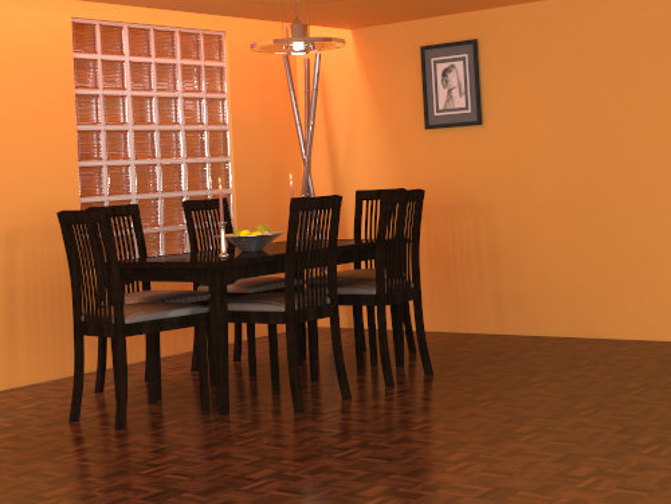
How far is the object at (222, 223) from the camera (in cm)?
485.5
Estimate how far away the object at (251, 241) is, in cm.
510.8
